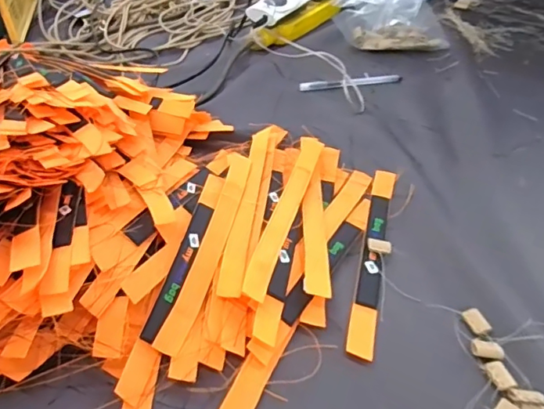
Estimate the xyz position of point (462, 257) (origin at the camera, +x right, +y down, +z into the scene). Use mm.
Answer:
(166, 46, 482)

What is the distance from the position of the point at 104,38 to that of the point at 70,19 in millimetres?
87

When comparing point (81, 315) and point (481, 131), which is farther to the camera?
point (481, 131)

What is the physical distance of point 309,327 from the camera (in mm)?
408

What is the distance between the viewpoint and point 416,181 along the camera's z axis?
1.778ft

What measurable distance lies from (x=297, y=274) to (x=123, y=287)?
147mm

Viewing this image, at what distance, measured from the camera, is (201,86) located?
2.042ft

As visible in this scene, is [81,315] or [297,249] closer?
[81,315]

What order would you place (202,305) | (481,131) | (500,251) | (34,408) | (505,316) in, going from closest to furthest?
(34,408) → (202,305) → (505,316) → (500,251) → (481,131)

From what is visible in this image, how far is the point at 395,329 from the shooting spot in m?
0.42

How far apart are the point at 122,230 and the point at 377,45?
1.651ft

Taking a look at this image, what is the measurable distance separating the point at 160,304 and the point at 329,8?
1.839ft

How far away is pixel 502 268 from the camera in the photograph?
47.8cm

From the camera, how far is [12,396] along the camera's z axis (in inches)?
13.04

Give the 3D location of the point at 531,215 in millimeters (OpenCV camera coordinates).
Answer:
(244, 8, 526)

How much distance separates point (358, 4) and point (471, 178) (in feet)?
1.08

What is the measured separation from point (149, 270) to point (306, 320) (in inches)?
5.25

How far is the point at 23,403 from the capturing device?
0.33 meters

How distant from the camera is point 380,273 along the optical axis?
458 mm

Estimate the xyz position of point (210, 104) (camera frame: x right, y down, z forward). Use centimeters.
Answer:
(-8.1, -12.7, 60.5)

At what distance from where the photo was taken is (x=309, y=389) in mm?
374

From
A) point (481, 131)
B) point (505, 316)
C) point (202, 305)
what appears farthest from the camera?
point (481, 131)
